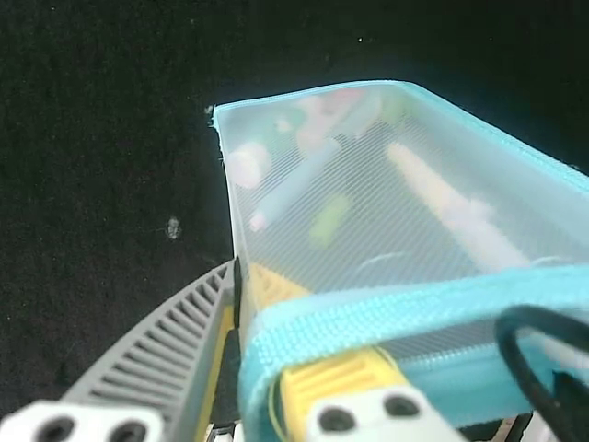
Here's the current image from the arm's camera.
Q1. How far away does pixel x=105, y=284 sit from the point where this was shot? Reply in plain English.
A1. Somewhere near 11.4 inches.

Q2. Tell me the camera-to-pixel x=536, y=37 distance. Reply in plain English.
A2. Pixel x=536, y=37 sits about 11.2 inches away.

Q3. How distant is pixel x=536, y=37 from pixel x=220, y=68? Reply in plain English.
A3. That's roughly 8.5 inches.

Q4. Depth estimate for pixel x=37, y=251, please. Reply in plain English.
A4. It's about 11.3 inches away.

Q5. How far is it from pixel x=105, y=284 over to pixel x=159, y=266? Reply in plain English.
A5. The distance is about 1.6 inches.

